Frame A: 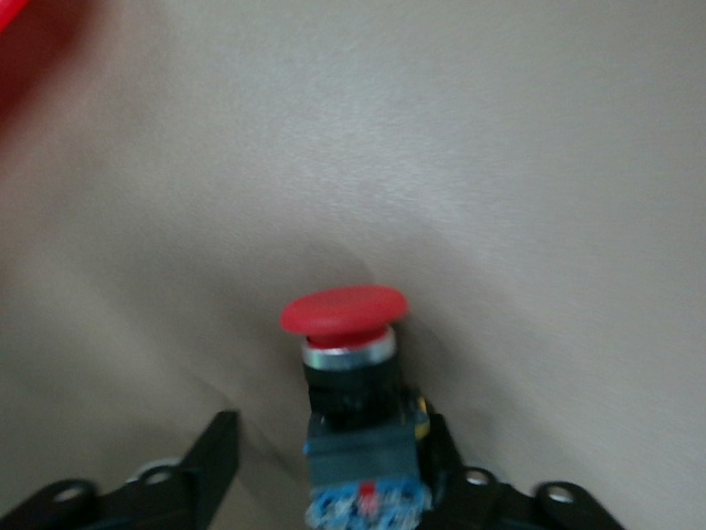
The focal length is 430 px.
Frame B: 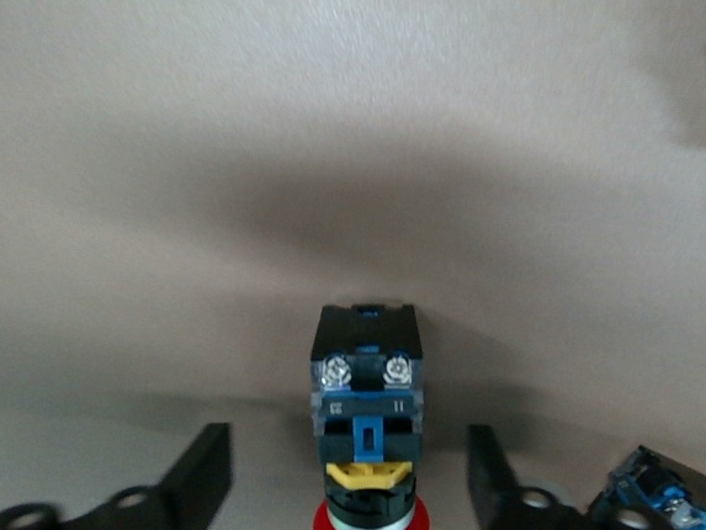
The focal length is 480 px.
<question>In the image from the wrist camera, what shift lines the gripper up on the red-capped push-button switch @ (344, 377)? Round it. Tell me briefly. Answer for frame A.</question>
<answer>1 centimeter right and 4 centimeters up, roughly.</answer>
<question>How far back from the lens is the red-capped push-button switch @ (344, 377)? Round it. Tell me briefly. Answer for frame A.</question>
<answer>Somewhere near 12 centimeters.</answer>
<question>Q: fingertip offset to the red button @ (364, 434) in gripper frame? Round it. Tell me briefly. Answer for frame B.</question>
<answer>1 centimeter right, 1 centimeter up and 3 centimeters back in the hand's frame.</answer>
